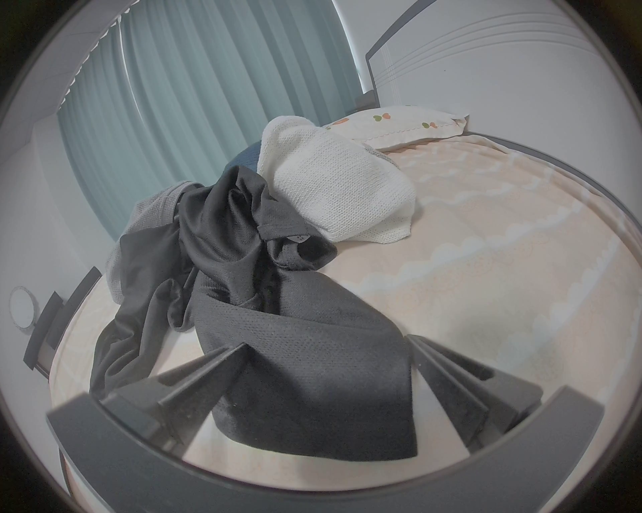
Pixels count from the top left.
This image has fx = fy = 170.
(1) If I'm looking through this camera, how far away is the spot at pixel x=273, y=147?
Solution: 12 centimeters
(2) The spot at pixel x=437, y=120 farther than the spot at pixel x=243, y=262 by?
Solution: 22 centimeters
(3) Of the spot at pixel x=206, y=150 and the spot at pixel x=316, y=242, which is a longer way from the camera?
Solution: the spot at pixel x=206, y=150
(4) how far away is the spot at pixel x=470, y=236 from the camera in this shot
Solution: 11 centimeters
